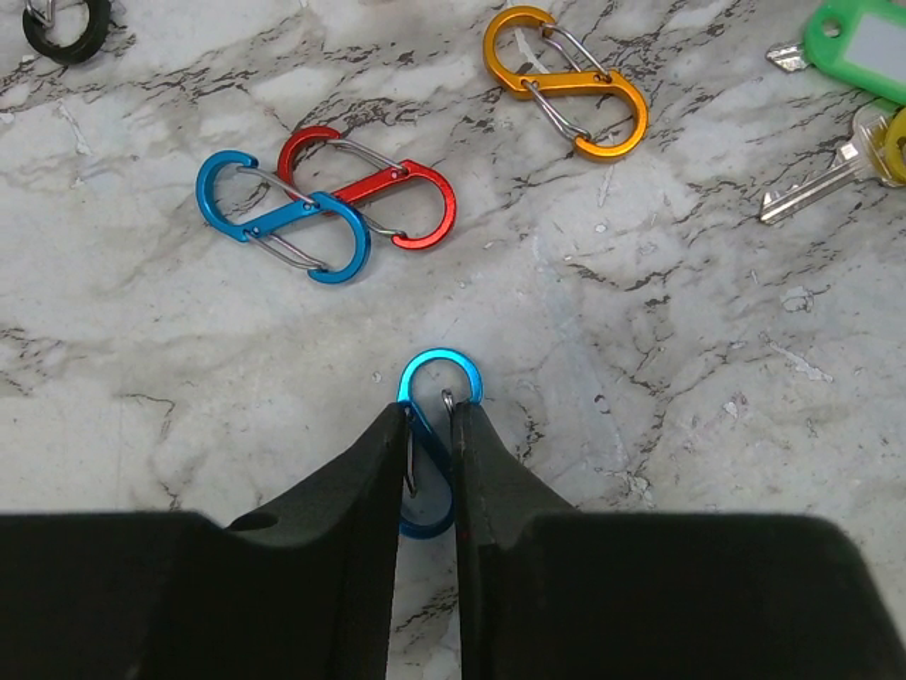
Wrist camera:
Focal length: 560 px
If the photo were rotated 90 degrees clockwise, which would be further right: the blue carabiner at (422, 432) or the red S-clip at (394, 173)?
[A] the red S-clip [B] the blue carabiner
[A] the red S-clip
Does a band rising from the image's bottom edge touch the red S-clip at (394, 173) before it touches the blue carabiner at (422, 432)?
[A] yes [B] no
[B] no
